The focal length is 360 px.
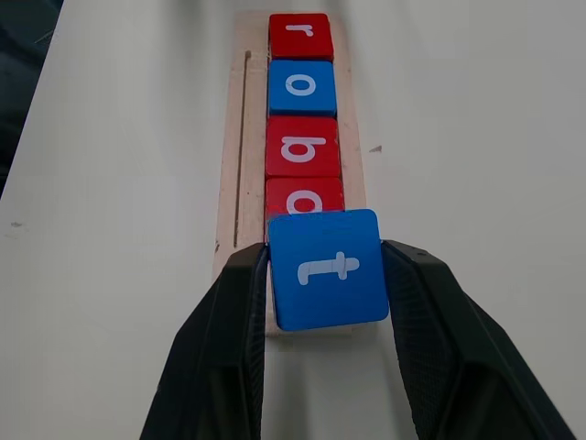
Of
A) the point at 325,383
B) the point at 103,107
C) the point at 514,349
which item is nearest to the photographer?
the point at 514,349

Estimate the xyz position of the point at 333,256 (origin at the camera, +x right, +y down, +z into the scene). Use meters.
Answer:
(0.012, 0.010, 0.097)

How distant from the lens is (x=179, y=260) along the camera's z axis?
5.83 inches

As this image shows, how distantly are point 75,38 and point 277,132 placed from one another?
0.413 feet

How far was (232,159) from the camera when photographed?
6.36 inches

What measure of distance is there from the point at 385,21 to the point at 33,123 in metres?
0.19

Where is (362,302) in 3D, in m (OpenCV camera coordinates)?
(0.019, 0.021, 0.095)

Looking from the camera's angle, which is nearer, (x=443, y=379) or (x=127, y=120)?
(x=443, y=379)

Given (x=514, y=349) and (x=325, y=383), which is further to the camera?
(x=325, y=383)

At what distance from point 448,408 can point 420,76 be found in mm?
174

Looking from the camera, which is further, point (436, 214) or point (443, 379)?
point (436, 214)

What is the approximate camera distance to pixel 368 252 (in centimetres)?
9.8

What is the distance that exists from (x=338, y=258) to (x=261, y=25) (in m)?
0.15

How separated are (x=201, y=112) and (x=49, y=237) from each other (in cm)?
8.7

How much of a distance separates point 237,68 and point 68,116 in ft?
0.28

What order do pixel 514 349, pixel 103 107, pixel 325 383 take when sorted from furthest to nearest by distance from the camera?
pixel 103 107, pixel 325 383, pixel 514 349

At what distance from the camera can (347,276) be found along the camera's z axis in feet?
0.31

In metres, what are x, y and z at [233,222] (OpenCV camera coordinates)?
(-0.023, 0.001, 0.150)

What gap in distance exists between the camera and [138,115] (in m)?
0.17

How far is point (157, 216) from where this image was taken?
0.15 metres

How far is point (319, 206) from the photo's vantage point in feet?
0.47

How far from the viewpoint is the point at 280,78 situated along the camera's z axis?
0.559 feet

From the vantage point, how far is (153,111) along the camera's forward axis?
6.83 inches
